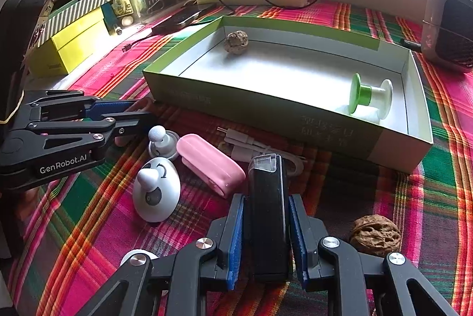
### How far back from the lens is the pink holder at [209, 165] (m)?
0.125 m

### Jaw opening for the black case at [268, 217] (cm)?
1.9 cm

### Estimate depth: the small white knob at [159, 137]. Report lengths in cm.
13.1 cm

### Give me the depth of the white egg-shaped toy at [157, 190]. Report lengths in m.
0.116 m

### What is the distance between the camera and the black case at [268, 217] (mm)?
100 mm

